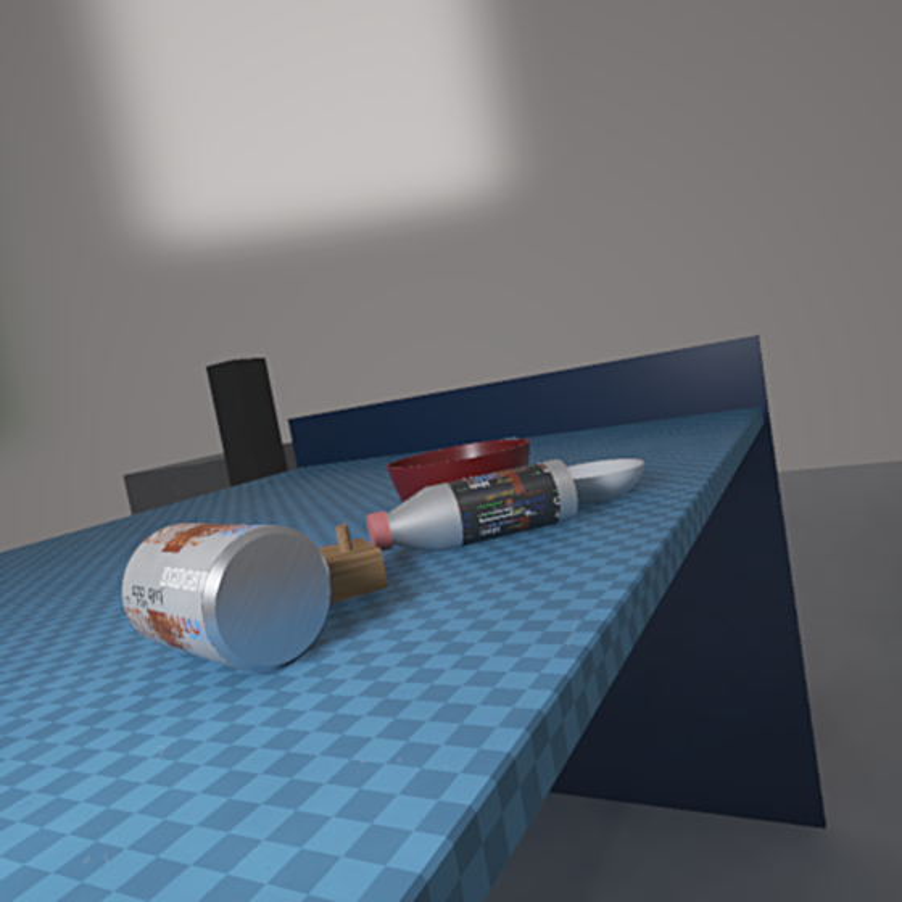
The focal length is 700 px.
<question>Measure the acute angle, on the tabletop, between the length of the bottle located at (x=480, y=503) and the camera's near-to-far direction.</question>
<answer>76 degrees</answer>
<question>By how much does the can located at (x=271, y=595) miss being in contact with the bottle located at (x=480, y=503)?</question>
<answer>10.8 centimeters</answer>
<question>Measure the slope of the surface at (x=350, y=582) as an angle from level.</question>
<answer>90 degrees</answer>
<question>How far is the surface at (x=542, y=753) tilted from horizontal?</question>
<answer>90 degrees</answer>
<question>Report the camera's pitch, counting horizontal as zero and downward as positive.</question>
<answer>5 degrees</answer>
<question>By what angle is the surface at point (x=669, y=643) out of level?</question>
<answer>90 degrees</answer>
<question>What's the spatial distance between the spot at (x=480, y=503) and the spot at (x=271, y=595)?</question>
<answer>22.0 centimeters</answer>
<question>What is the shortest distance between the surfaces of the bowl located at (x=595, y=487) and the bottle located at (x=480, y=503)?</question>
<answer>3.0 centimeters</answer>
